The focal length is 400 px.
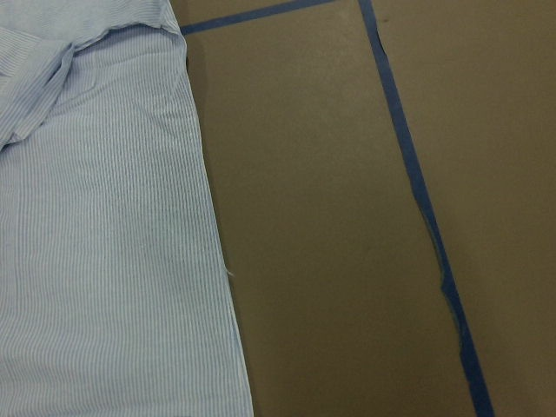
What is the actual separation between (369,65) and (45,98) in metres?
0.269

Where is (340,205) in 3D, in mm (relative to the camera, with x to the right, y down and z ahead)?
(43, -1, 281)

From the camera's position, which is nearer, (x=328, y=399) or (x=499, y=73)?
(x=328, y=399)

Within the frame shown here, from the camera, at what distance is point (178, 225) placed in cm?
29.2

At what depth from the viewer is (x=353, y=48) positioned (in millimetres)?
321

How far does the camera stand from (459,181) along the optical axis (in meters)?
0.276

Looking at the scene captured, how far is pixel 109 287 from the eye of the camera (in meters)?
0.281

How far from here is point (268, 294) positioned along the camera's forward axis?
0.268 meters

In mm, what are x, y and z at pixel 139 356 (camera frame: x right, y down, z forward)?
(-91, 98, 262)

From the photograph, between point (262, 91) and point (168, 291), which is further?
point (262, 91)

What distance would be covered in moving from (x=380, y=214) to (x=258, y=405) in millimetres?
146

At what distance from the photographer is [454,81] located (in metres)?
0.300

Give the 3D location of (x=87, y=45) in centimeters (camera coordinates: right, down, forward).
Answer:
(-16.8, -14.2, 35.2)

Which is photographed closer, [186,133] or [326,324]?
[326,324]

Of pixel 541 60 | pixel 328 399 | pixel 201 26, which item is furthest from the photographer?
pixel 201 26

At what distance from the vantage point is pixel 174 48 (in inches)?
13.50

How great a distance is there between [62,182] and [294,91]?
0.196 metres

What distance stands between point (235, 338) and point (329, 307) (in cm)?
6.4

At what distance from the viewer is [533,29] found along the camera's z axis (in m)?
0.306

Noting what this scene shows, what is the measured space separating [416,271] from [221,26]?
0.841 ft

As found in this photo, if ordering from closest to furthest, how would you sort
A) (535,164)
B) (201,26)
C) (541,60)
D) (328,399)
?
1. (328,399)
2. (535,164)
3. (541,60)
4. (201,26)

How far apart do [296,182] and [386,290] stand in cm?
9.6

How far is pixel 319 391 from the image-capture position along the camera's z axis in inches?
9.65
